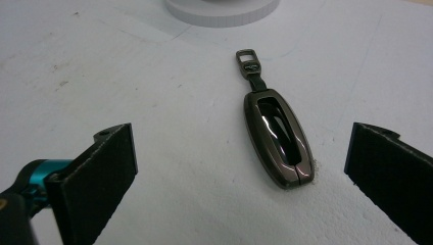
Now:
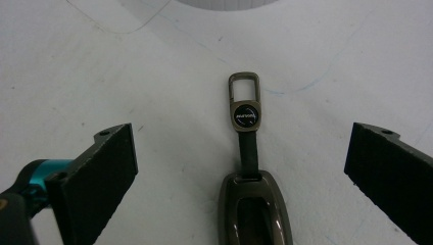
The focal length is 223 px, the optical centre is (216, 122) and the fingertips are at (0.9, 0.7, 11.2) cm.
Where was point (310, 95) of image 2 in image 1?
[289, 58]
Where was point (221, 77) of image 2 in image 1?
[230, 55]
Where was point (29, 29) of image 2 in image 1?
[95, 45]
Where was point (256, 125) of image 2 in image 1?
[259, 70]
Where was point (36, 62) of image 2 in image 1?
[100, 61]
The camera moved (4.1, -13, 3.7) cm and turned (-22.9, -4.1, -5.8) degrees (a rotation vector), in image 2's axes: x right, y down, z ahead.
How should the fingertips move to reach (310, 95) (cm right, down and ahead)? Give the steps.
Same point in image 1: (289, 58)
Lens distortion: small
Without the rotation = (289, 58) rotated by (22.9, 4.1, 5.8) degrees = (340, -50)
Disparity in y = -50 - 95 = -145 px
Pixels from centre = -50 - 122 = -172 px
Depth = (focal length * move down - pixels from centre * move ahead) / disparity = (223 * (-13) - (-172) * 3.7) / (-145) = (-2899 - (-636.4)) / (-145) = -2262.6 / (-145) = 15.6 cm
Right of the camera = (x - centre x) * depth / focal length = (310 - 216) * 15.6 / 223 = 6.6 cm
Down from the camera = (y - centre y) * depth / focal length = (95 - 122) * 15.6 / 223 = -1.9 cm
From the fingertips = (right, down, depth) - fingertips = (6.6, -1.9, 15.6) - (0.9, 0.7, 11.2) = (5.7, -2.6, 4.4) cm
Between the fingers? no
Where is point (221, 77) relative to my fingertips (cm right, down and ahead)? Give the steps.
Same point in image 1: (230, 55)
Lens distortion: small
Without the rotation = (230, 55) rotated by (22.9, 4.1, 5.8) degrees = (265, -60)
Disparity in y = -60 - 77 = -137 px
Pixels from centre = -60 - 122 = -182 px
Depth = (focal length * move down - pixels from centre * move ahead) / disparity = (223 * (-13) - (-182) * 3.7) / (-137) = (-2899 - (-673.4)) / (-137) = -2225.6 / (-137) = 16.2 cm
Right of the camera = (x - centre x) * depth / focal length = (221 - 216) * 16.2 / 223 = 0.4 cm
Down from the camera = (y - centre y) * depth / focal length = (77 - 122) * 16.2 / 223 = -3.3 cm
From the fingertips = (right, down, depth) - fingertips = (0.4, -3.3, 16.2) - (0.9, 0.7, 11.2) = (-0.5, -4.0, 5.0) cm
Between the fingers? no
